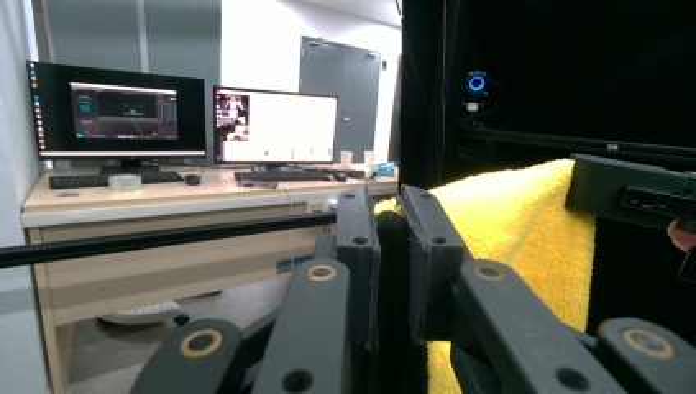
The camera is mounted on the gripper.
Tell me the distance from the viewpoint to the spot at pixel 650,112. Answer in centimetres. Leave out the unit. 99.2
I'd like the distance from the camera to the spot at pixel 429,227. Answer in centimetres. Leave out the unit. 7.3
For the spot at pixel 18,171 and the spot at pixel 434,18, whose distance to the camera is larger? spot at pixel 434,18
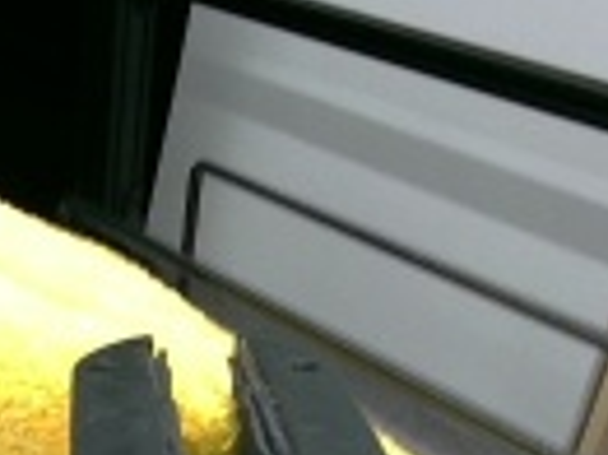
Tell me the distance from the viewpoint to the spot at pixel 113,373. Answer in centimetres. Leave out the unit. 10.1
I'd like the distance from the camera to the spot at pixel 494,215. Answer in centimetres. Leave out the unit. 154.4
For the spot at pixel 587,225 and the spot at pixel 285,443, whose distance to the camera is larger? spot at pixel 587,225
